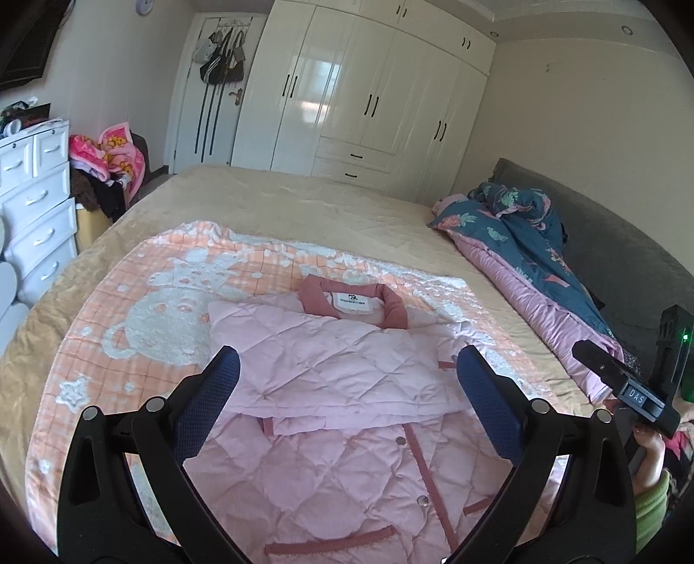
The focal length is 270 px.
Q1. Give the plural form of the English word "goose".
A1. Geese

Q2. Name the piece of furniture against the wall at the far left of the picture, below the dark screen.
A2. It is a white chest of drawers.

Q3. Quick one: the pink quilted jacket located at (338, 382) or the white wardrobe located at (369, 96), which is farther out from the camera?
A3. the white wardrobe

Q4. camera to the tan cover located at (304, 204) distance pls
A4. ~112 centimetres

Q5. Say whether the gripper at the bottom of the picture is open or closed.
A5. The gripper is open, with a wide gap between its two fingers.

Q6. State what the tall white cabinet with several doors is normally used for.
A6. It is normally used for storing clothes and other household belongings.

